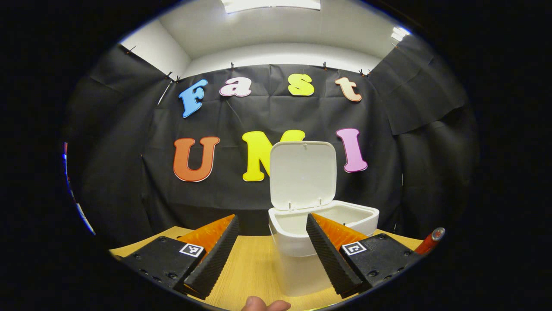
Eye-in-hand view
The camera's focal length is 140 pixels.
**Question:** Find the distance between the surface at [294, 113] and the raised lid near [302, 174]. Measure in m.
**Answer:** 0.55 m

**Question:** If I'm looking through this camera, how far away is the raised lid near [302, 174] (m)?
**Answer:** 0.33 m

**Question:** How much distance separates the camera from the surface at [374, 81] (m)?
**Answer:** 0.70 m

**Question:** is the camera less than 0.5 m away from the surface at [294, 113]
**Answer:** no

**Question:** how much deeper in the frame is the surface at [172, 107] than the surface at [157, 163]
Measure in m.
**Answer:** 0.11 m

